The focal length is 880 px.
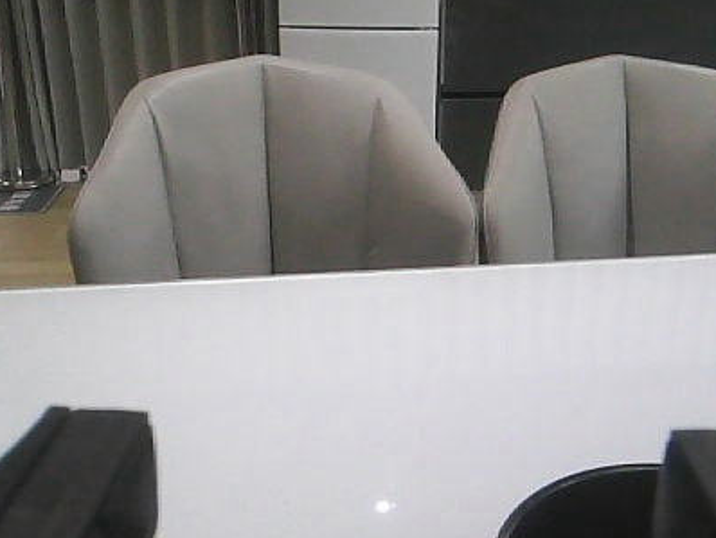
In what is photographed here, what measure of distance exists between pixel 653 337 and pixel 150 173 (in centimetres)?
63.2

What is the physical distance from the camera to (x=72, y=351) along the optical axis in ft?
2.419

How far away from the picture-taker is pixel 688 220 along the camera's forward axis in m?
1.200

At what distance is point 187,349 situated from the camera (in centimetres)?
74.1

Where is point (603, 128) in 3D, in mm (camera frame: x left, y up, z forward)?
(-340, 194, 1205)

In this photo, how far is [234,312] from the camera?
0.810m

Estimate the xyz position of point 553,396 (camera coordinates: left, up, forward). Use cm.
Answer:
(-14.8, -9.7, 66.0)

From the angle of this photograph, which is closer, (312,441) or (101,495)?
(101,495)

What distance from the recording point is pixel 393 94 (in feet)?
3.822

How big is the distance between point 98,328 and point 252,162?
430 millimetres

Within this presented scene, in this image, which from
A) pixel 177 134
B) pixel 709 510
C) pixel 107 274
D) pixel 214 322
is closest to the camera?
pixel 709 510

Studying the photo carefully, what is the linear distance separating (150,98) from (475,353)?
23.49 inches

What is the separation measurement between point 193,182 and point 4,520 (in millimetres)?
1057

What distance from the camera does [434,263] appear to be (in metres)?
1.108

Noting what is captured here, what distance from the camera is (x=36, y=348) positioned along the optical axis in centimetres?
74.4

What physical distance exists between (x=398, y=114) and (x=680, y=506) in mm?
1067

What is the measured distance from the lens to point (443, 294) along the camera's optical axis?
0.845 meters

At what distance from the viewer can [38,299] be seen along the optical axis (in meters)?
0.839

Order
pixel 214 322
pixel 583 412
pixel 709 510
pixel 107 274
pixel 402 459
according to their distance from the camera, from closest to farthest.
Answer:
1. pixel 709 510
2. pixel 402 459
3. pixel 583 412
4. pixel 214 322
5. pixel 107 274

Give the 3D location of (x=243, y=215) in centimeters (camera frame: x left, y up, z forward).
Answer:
(14.7, 7.0, 115.4)

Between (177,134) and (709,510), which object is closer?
(709,510)

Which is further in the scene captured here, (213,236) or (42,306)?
(213,236)

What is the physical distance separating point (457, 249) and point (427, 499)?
1.899 ft
